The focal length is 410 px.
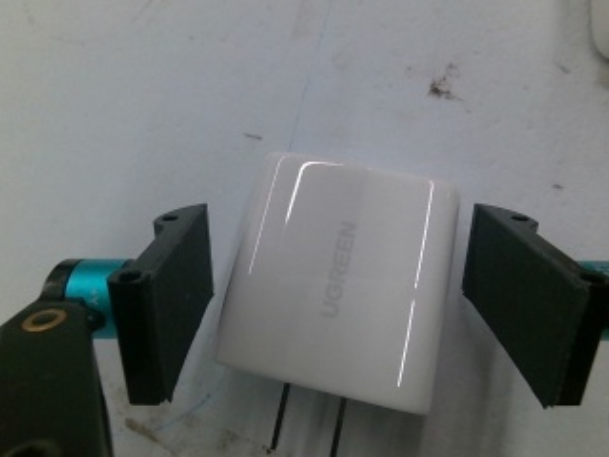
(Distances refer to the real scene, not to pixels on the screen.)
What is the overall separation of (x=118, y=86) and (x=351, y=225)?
0.313 ft

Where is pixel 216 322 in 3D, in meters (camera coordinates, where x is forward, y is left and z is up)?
(0.102, 0.022, -0.023)

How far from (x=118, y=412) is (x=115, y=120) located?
0.086 meters

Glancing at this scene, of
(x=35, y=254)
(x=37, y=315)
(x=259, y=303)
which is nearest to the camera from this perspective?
(x=37, y=315)

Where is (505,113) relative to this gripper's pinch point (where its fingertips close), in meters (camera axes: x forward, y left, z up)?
(0.008, -0.049, 0.040)

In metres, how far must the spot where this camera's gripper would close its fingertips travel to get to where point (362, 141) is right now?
0.034

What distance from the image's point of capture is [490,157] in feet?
0.386

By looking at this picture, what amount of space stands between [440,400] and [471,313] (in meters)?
0.023

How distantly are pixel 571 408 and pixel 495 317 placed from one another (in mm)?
40

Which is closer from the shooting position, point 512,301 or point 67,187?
point 512,301

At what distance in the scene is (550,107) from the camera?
120mm

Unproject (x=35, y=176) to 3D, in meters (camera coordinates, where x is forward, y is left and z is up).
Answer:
(0.127, 0.084, 0.016)

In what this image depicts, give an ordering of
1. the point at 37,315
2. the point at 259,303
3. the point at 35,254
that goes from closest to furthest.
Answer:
1. the point at 37,315
2. the point at 259,303
3. the point at 35,254

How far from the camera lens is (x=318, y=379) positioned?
0.269 ft

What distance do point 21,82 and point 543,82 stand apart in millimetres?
167

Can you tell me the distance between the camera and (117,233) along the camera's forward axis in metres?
0.120

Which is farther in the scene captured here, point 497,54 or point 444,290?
point 497,54

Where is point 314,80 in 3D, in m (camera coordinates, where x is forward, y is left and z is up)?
(0.128, -0.003, 0.046)

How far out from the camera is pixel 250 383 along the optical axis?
0.106m

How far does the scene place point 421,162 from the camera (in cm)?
11.9

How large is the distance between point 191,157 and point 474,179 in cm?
8.3

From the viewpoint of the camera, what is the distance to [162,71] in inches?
5.25

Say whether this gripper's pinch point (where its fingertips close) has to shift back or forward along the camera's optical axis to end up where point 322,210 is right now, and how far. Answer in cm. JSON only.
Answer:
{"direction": "back", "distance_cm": 2.3}

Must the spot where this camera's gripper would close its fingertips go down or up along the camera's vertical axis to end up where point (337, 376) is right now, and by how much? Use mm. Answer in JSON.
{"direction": "down", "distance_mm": 23}

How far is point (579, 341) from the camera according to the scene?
63mm

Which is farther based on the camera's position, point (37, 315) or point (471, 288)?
point (471, 288)

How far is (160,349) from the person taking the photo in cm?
7.1
